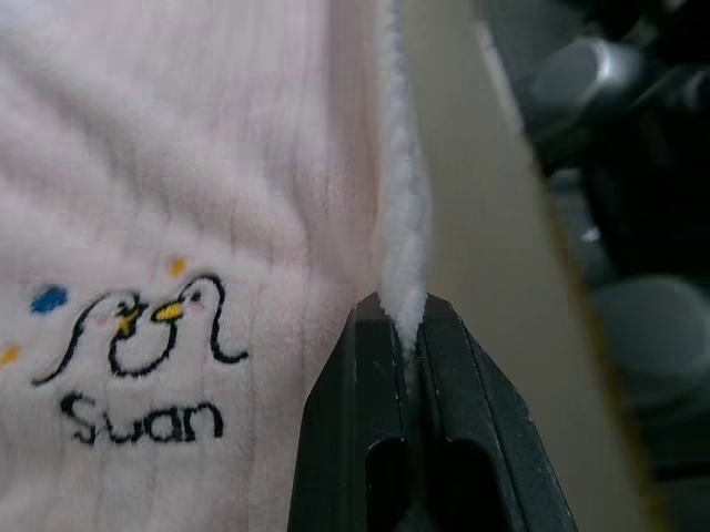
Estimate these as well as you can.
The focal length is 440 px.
Depth order question: does the spot at pixel column 355, row 324 come after the spot at pixel column 629, row 456 going away from the camera?
No

How far does the spot at pixel column 232, row 334 lie from the point of view of this shot in metres? Round it. Number only.
0.10

What's the length of the vector from the embroidered motif seen at column 134, row 355 to the spot at pixel column 355, row 324 in metres? Round it. Number only.
0.06

